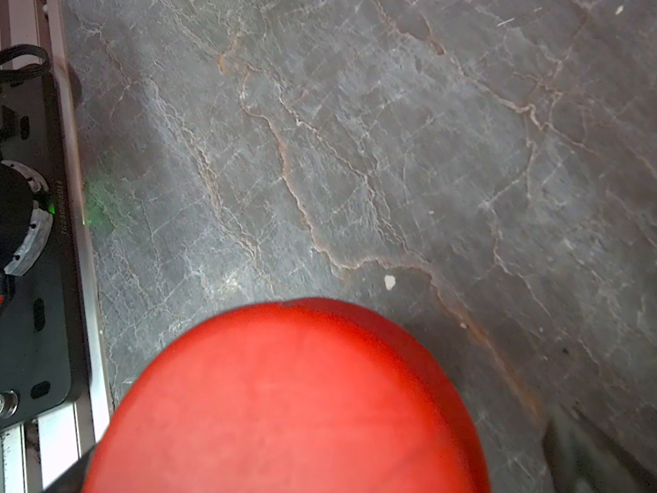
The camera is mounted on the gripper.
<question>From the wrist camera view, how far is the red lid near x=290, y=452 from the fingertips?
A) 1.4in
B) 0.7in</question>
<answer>A</answer>
